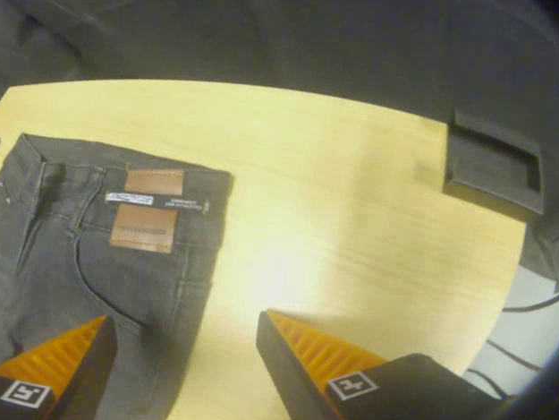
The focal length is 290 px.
What's the camera's distance to pixel column 282, row 49 (centimetres)? Number only. 46.5
Distance from camera to pixel column 326, row 256: does it exceed 7 cm? yes
Tell me the distance from the viewpoint to pixel column 159, row 60. Report lengths in centimetres. Number only. 55.2
